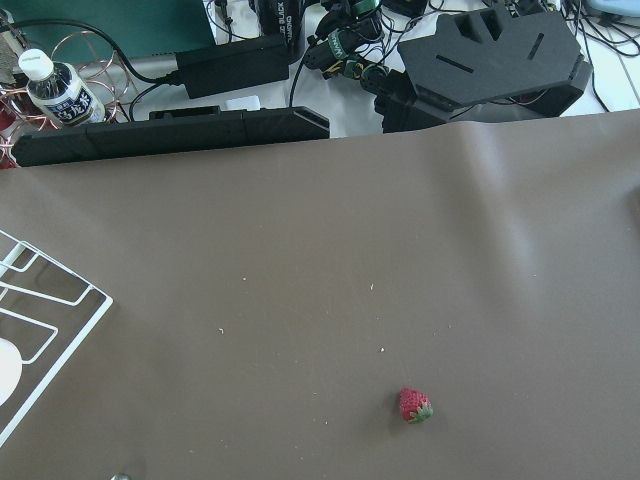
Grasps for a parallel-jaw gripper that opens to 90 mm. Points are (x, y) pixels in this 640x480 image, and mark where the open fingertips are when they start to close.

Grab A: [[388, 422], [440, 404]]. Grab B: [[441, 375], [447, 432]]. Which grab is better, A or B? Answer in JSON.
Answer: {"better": "A", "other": "misses"}

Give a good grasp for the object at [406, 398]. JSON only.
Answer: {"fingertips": [[407, 378], [417, 433]]}

